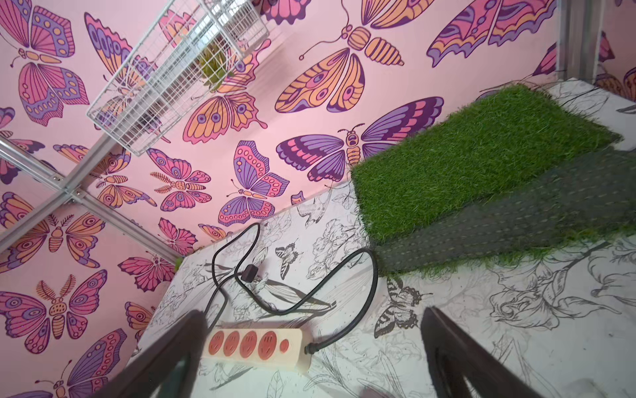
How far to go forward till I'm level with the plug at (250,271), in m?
0.303 meters from the fingertips.
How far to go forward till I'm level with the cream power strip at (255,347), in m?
0.159 meters from the fingertips.
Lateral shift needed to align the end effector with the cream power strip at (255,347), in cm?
Estimate: 9.5 centimeters to the left.
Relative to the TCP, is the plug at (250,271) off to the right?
no
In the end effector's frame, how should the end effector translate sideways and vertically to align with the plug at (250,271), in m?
Move 0.138 meters to the left and 0.268 meters down.
